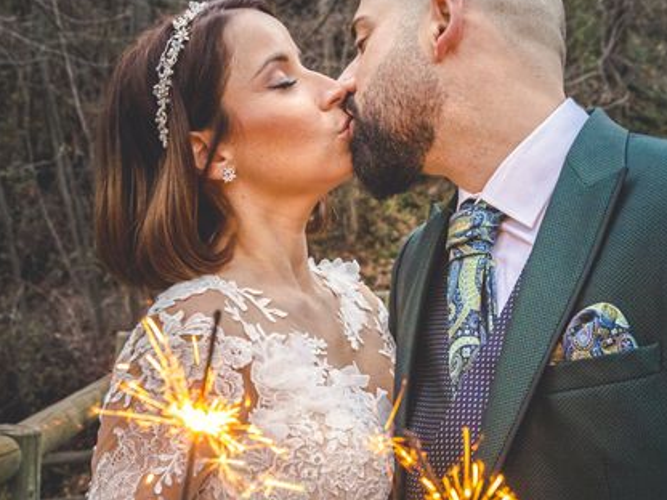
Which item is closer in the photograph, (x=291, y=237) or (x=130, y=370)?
(x=130, y=370)

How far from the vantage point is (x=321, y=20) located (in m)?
7.54

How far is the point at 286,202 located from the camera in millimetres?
2503

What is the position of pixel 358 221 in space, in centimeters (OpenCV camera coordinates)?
(28, -31, 1069)

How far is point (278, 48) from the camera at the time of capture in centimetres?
240

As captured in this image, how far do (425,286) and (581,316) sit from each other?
534mm

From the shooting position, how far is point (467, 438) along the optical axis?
171cm

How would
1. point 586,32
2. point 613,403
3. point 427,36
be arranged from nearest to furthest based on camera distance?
point 613,403 < point 427,36 < point 586,32

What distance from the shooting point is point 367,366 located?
245 centimetres

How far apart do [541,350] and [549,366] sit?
3 centimetres

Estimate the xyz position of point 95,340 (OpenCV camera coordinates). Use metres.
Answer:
(-2.14, 0.82, 8.89)

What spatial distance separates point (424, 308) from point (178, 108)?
0.82 m

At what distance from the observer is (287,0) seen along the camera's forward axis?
8808 mm

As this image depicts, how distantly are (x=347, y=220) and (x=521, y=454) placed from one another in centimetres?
877

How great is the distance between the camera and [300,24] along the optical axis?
806 centimetres

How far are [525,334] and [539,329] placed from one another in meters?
0.03

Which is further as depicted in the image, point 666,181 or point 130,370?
point 130,370

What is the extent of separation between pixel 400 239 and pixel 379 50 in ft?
28.3

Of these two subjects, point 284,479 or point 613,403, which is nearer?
point 613,403

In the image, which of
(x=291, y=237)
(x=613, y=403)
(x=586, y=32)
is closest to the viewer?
(x=613, y=403)

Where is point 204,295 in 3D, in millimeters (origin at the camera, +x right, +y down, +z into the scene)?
(-295, 105, 2243)

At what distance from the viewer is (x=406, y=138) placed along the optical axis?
2085 mm

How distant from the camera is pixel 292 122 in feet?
7.72
